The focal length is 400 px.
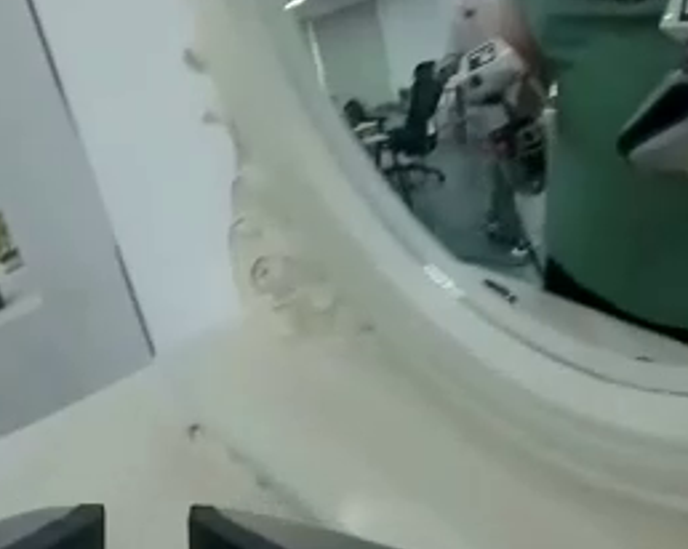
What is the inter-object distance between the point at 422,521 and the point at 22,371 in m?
1.017

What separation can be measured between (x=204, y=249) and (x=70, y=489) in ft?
1.184

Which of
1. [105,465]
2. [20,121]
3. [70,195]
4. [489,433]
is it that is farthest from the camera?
[70,195]

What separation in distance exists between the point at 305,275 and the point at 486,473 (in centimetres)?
20.9

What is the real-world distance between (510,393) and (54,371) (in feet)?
3.471

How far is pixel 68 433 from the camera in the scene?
0.428 metres

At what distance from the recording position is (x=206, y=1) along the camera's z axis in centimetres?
27.4

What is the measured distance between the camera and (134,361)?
1.039m

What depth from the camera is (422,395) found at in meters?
0.318

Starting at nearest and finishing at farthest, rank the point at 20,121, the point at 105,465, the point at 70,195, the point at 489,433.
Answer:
the point at 489,433
the point at 105,465
the point at 20,121
the point at 70,195

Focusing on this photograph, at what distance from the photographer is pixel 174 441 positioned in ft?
1.402

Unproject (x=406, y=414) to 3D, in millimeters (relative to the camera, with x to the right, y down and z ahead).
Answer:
(54, 109, 336)

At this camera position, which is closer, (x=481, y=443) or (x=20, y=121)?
(x=481, y=443)

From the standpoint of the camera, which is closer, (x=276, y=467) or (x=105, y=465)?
(x=276, y=467)

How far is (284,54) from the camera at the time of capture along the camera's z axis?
30.2 centimetres

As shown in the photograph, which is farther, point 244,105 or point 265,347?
point 265,347

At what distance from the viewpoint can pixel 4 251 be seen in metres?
0.798

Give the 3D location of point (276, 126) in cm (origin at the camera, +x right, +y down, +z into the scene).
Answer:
(-4.7, -11.5, 31.2)

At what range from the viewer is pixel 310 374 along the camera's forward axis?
0.407m

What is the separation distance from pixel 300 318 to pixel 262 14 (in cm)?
26.5

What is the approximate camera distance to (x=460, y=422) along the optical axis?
0.979 ft

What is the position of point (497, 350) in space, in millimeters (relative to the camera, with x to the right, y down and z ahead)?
(99, 46, 275)

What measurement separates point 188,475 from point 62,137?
0.817 m
